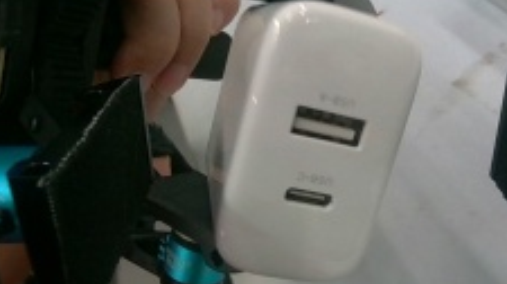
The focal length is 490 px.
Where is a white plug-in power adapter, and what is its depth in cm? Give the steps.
Position in the image: (321, 73)
Edges: (267, 274), (340, 7)
Apparent span = √((340 - 267)² + (274 - 7)²) = 277 px
Actual span ≈ 5.9 cm
Distance from the camera = focal length × actual span / apparent span = 490 × 5.9 / 277 = 10.4 cm
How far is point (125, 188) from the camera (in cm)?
9.7
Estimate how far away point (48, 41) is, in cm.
14.2
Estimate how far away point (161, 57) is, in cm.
17.5
